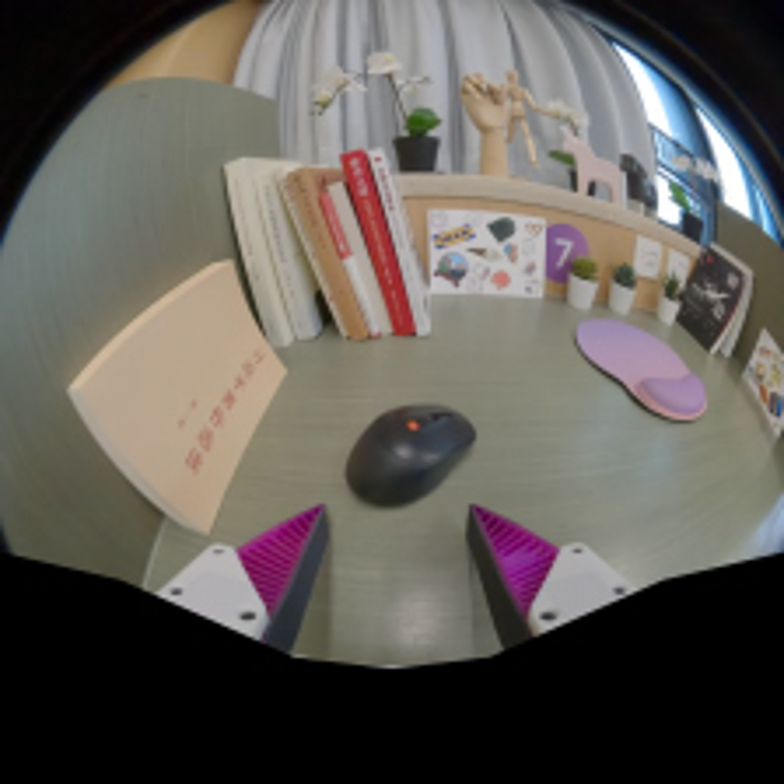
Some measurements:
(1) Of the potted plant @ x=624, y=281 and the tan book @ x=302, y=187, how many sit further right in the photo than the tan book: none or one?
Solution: One.
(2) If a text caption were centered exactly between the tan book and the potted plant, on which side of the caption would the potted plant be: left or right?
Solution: Right.
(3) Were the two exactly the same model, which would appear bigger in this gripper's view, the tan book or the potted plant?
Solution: The tan book.
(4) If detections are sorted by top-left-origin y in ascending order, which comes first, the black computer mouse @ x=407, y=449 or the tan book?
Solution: The tan book.
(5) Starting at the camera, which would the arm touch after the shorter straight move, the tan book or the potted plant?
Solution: The tan book.
